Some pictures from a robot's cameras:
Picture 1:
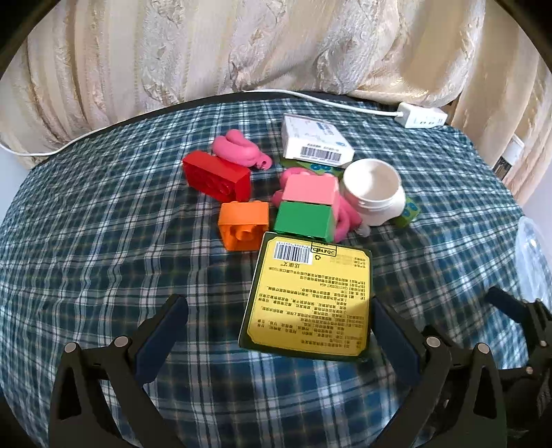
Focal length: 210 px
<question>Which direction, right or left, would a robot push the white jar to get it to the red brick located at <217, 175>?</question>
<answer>Left</answer>
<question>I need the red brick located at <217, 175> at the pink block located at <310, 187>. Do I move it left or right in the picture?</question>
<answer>Right</answer>
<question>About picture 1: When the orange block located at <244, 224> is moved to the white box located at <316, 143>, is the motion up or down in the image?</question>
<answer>Up</answer>
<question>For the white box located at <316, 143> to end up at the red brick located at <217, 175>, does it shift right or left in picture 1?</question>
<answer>Left</answer>
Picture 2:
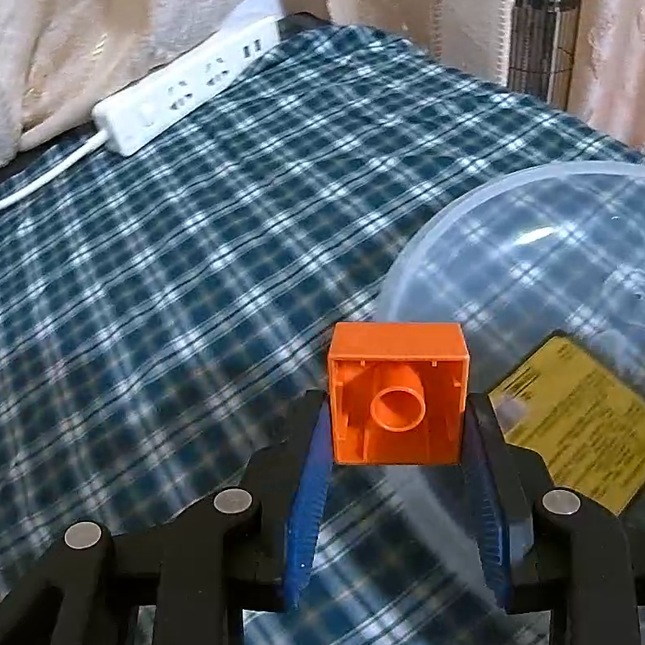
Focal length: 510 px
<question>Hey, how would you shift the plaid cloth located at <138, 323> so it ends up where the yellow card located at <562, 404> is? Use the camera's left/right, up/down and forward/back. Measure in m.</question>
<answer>Right by 0.190 m / down by 0.018 m / back by 0.082 m</answer>
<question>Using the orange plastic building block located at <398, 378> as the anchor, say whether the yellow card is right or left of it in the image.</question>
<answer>Right</answer>
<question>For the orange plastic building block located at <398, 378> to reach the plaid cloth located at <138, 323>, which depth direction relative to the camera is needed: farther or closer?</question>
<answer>Farther</answer>
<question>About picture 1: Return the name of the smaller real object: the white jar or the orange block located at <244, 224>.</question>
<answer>The orange block</answer>
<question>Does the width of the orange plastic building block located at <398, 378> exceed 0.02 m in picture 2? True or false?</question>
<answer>True</answer>
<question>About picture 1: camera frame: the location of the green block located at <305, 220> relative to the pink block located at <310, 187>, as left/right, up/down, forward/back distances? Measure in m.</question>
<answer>Left by 0.004 m / down by 0.020 m / back by 0.006 m</answer>
